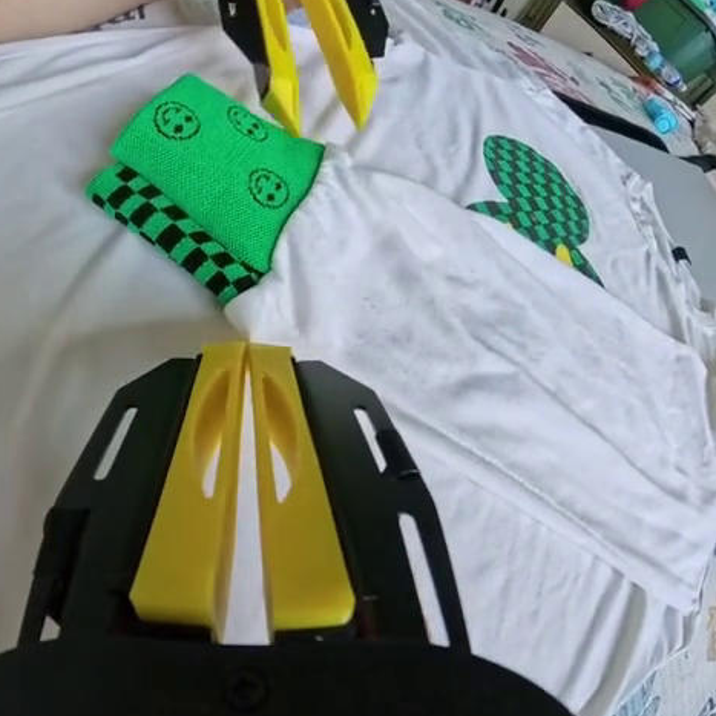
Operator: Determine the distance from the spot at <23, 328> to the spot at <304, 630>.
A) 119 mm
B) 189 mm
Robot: B
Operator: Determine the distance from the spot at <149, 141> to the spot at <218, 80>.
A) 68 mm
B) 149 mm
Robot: B
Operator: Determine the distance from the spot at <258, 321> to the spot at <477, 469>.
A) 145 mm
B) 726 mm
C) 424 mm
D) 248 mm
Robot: A
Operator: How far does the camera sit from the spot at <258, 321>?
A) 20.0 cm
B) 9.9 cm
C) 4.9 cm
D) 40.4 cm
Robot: A
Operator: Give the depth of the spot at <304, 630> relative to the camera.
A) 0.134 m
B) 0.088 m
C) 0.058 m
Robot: C
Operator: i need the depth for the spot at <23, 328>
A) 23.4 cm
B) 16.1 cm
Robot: B
